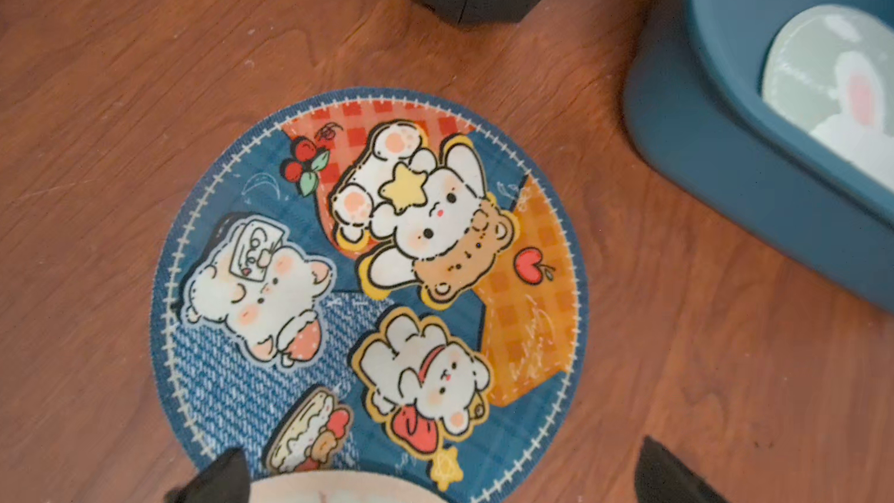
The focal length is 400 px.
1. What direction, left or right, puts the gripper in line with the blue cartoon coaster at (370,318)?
Should be left.
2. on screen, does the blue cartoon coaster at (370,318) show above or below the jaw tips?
The blue cartoon coaster at (370,318) appears above the jaw tips in the picture.
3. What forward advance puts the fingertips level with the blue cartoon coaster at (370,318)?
Roughly 0.071 m.
